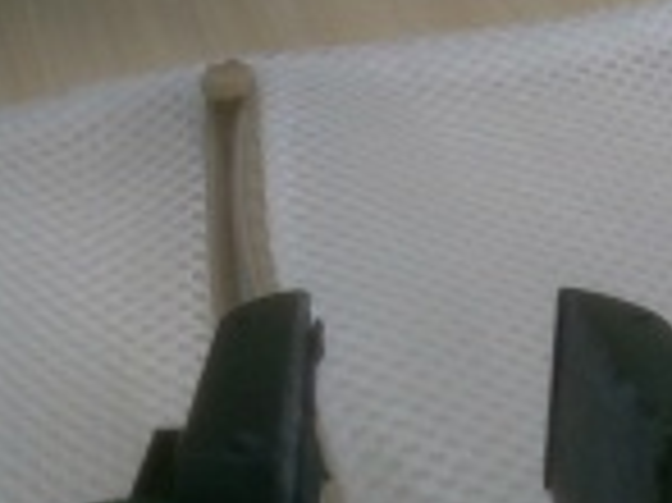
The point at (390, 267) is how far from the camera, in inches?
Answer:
7.9 in
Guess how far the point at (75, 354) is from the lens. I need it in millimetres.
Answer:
192 mm
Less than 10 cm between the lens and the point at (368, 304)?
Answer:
no
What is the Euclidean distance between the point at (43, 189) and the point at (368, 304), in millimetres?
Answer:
77 mm
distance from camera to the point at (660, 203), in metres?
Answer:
0.211 m
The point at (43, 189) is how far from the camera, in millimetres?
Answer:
218 mm
